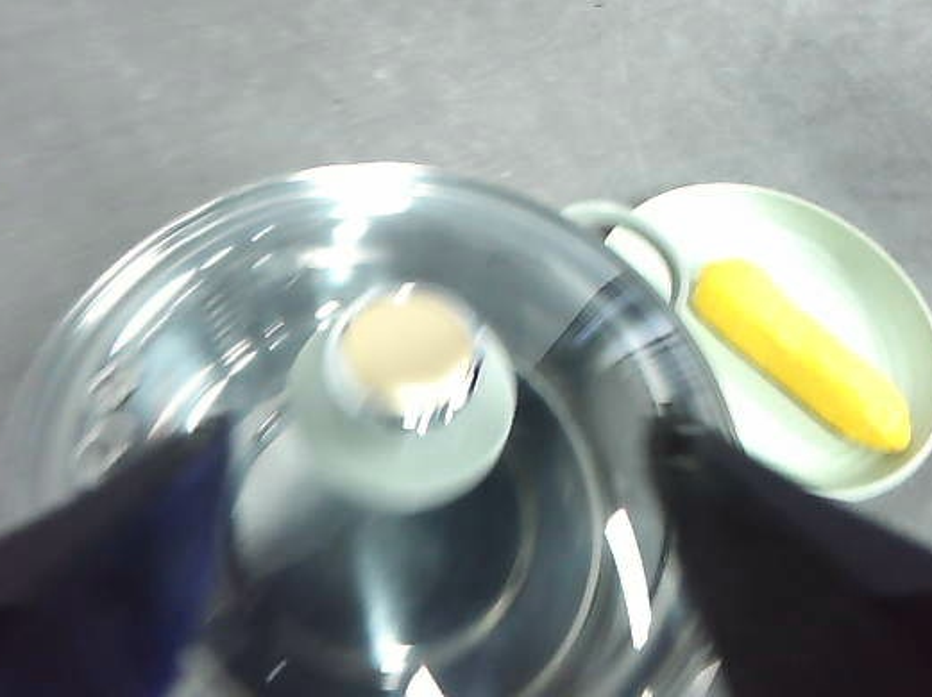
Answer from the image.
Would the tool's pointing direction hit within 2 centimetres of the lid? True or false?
false

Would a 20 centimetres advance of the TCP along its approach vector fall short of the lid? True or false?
false

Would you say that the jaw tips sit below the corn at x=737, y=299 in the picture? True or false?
true

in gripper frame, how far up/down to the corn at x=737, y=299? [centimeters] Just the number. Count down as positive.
+10.1

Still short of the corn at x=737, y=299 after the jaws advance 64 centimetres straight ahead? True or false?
false

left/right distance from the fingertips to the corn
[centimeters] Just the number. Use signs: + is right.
+16.3

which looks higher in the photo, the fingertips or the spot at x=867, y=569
the fingertips

